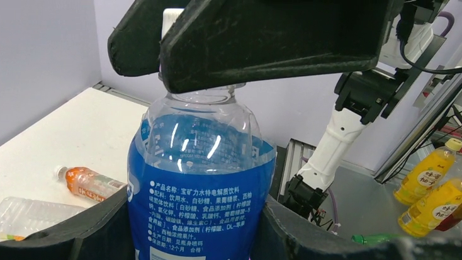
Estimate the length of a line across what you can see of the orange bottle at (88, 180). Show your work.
Real size ≈ 6.2 cm
Endpoints: (82, 196), (93, 170)
Size in pixels = √((93 − 82)² + (196 − 170)²) = 28 px
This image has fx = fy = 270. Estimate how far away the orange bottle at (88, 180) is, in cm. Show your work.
Distance from the camera = focal length × real size / size in pixels = 270 × 6.2 / 28 = 59.8 cm
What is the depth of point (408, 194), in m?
0.753
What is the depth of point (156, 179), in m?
0.088
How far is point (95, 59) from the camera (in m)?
0.976
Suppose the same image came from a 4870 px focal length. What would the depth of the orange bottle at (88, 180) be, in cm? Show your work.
Distance from the camera = focal length × real size / size in pixels = 4870 × 6.2 / 28 = 1078.4 cm
